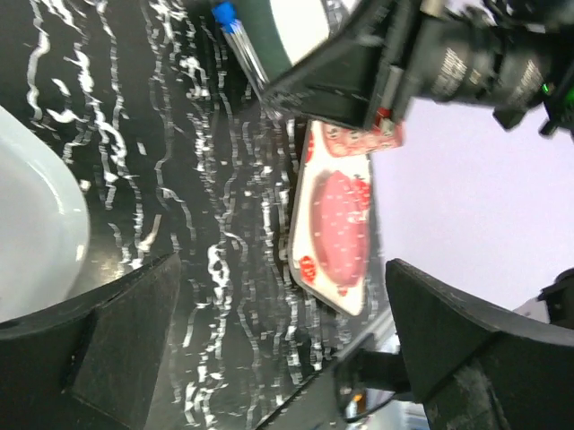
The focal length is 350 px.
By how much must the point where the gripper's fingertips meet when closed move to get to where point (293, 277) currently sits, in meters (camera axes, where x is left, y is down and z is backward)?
(-0.009, 0.056, -0.300)

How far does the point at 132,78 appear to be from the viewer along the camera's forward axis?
287 mm

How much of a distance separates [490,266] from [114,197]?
0.801 m

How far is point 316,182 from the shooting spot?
55.5cm

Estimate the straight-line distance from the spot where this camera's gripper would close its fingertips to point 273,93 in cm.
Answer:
15.4

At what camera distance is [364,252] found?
2.171ft

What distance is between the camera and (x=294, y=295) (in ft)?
1.563

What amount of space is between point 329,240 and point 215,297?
0.250m

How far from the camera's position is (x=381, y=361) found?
1.942ft

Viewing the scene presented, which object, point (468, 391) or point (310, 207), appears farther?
point (310, 207)

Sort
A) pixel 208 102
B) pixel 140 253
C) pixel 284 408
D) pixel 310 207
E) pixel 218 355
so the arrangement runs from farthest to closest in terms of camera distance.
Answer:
1. pixel 310 207
2. pixel 284 408
3. pixel 208 102
4. pixel 218 355
5. pixel 140 253

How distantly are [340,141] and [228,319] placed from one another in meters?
0.358

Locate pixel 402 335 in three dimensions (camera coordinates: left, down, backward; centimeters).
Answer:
(-4.2, 4.3, -12.8)

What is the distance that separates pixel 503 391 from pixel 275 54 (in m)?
0.374

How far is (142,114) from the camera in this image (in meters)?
0.292

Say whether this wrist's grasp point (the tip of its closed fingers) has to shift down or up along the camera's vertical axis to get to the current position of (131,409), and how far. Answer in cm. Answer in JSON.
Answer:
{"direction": "down", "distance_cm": 3.7}

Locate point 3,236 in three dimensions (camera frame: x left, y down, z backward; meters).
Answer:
(0.107, 0.007, -0.130)

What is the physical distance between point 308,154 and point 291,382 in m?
0.326

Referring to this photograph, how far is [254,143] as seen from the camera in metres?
0.429

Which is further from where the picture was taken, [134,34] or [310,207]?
[310,207]

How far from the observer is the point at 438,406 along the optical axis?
99 millimetres

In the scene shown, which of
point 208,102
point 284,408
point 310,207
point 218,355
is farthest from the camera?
point 310,207

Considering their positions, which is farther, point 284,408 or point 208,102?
point 284,408

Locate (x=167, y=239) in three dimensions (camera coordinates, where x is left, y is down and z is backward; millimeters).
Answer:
(105, 18, -302)

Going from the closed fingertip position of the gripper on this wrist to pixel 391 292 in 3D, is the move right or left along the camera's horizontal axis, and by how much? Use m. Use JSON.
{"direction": "right", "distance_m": 0.044}

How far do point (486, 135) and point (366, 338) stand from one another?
52.1 cm

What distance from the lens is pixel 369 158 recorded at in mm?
830
